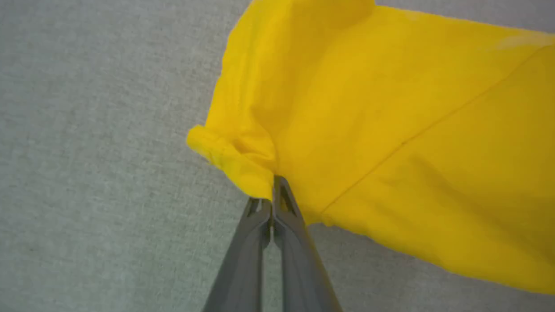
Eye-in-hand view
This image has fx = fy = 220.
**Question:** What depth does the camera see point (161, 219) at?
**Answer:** 4.3 inches.

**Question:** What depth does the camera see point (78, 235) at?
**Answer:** 4.1 inches.

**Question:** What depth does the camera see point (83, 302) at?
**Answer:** 4.0 inches.

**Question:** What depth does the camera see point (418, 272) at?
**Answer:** 4.9 inches.

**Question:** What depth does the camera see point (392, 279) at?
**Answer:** 4.8 inches.

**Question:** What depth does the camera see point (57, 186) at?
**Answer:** 4.1 inches.

